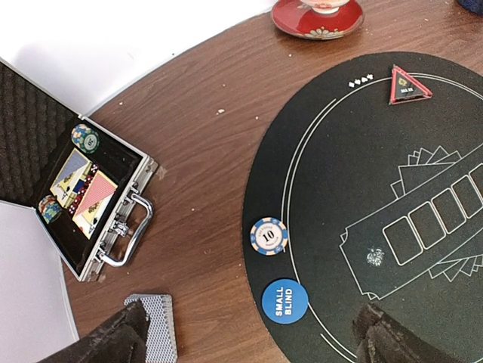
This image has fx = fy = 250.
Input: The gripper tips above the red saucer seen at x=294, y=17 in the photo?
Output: no
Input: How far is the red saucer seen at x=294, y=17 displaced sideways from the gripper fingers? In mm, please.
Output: right by 75
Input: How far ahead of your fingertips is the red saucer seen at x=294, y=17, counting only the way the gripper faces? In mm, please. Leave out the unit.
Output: 389
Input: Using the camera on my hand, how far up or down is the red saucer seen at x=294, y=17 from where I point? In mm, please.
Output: up by 206
